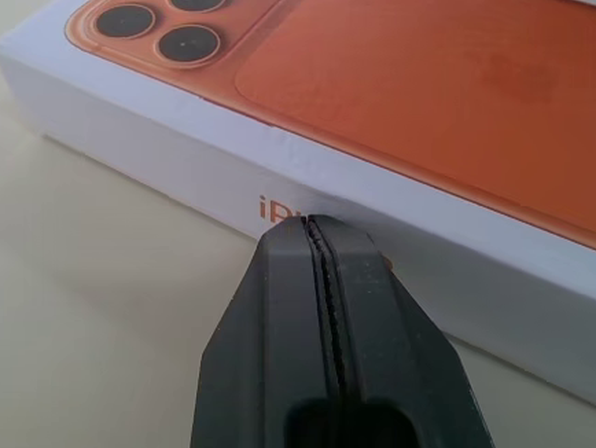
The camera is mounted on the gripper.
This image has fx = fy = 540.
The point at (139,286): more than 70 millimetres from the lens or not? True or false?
true
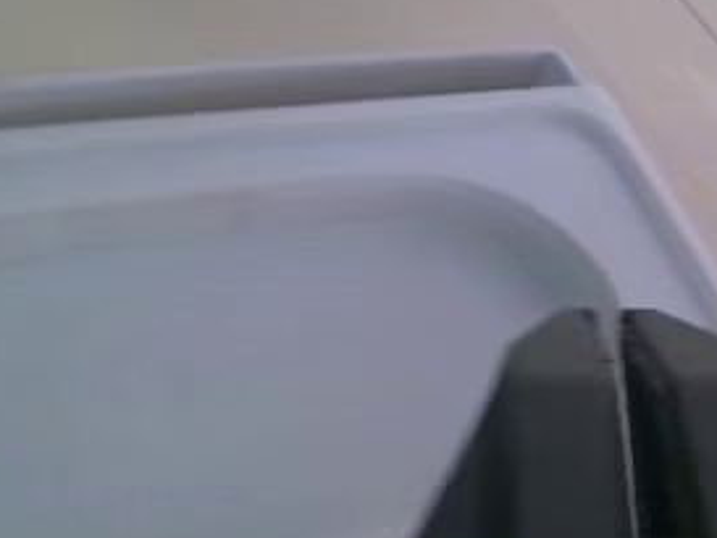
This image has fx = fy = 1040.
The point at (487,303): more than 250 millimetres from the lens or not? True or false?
false
